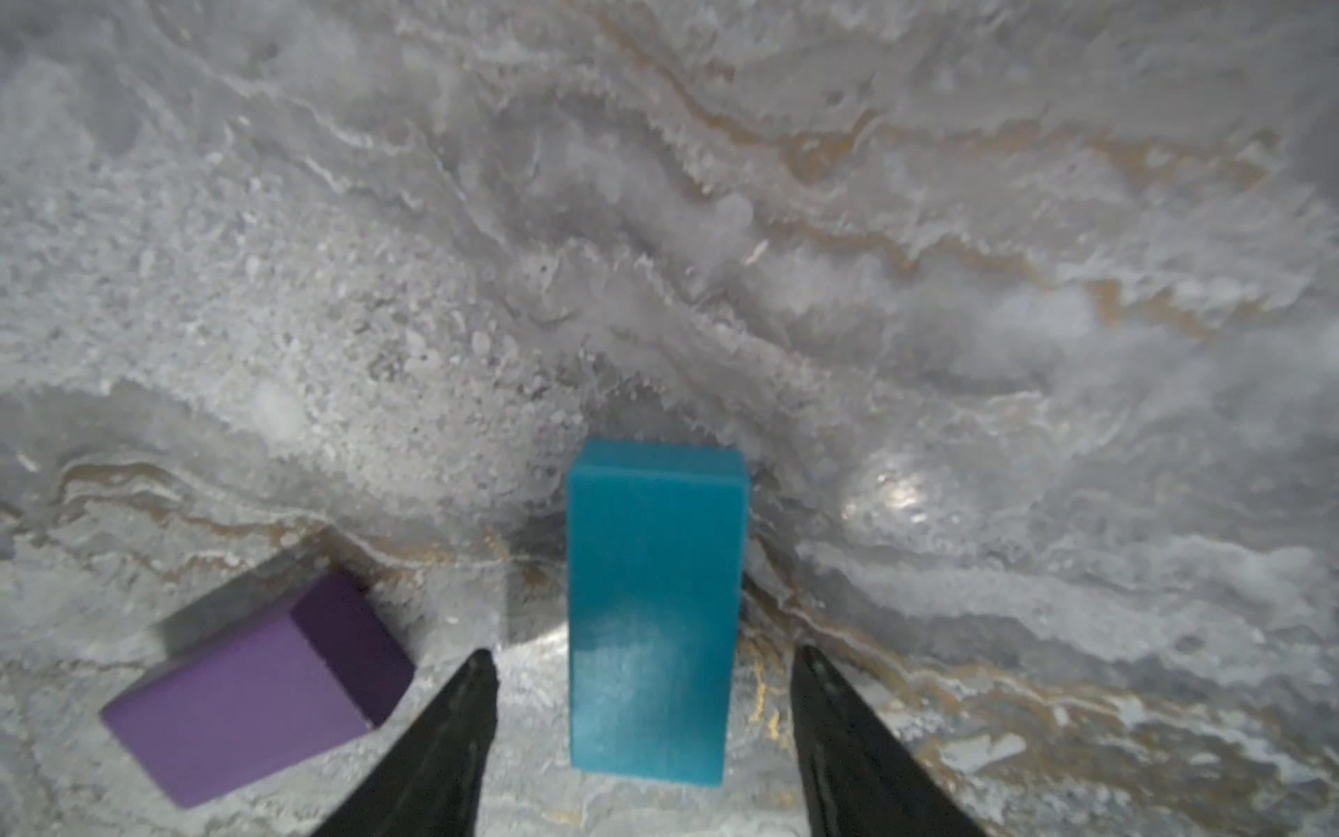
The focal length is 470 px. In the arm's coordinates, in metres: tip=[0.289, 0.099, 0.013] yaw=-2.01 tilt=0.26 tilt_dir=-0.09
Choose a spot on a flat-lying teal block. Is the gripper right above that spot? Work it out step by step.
Flat-lying teal block: at (652, 617)
Spot straight below the gripper: (653, 677)
Error right in the image ≈ 0.000 m
Error up in the image ≈ 0.020 m
Image right, in the arm's axes = (cos(yaw), sin(yaw)) = (cos(-2.01), sin(-2.01)) = (-0.425, -0.905)
Image up, in the arm's axes = (-sin(yaw), cos(yaw)) = (0.905, -0.425)
Move = error right · image right + error up · image up = 0.000 · (-0.425, -0.905) + 0.020 · (0.905, -0.425) = (0.018, -0.009) m
Target = tip + move = (0.289, 0.099) + (0.018, -0.009) = (0.307, 0.090) m
Length of the move = √(0.018² + (-0.009)²) = 0.02012 m
Lined up (within 0.02 m)? 0.02012 ≥ 0.02, so no
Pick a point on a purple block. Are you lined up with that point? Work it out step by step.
Purple block: at (253, 689)
Spot straight below the gripper: (653, 677)
Error right in the image ≈ -0.082 m
Error up in the image ≈ -0.003 m
Image right, in the arm's axes = (cos(yaw), sin(yaw)) = (cos(-2.01), sin(-2.01)) = (-0.425, -0.905)
Image up, in the arm's axes = (-sin(yaw), cos(yaw)) = (0.905, -0.425)
Move = error right · image right + error up · image up = -0.082 · (-0.425, -0.905) + (-0.003) · (0.905, -0.425) = (0.032, 0.075) m
Target = tip + move = (0.289, 0.099) + (0.032, 0.075) = (0.321, 0.174) m
Length of the move = √(0.032² + 0.075²) = 0.082 m
Lined up (within 0.02 m)? 0.082 ≥ 0.02, so no
